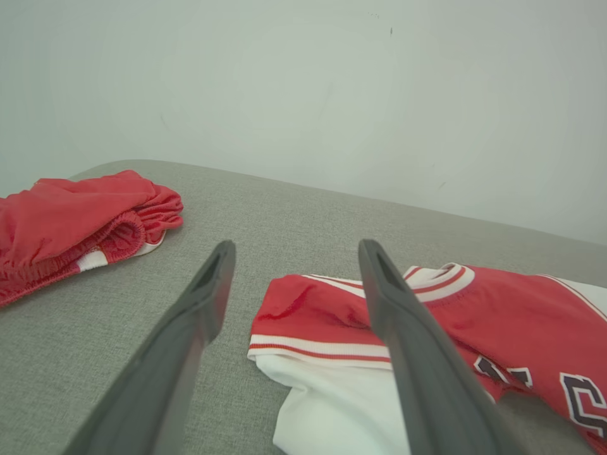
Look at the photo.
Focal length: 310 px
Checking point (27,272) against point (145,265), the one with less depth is point (27,272).
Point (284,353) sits 8 inches from the camera.
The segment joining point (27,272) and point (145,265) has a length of 3 inches.
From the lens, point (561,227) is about 27 inches away.
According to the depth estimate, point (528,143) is 24 inches from the camera.
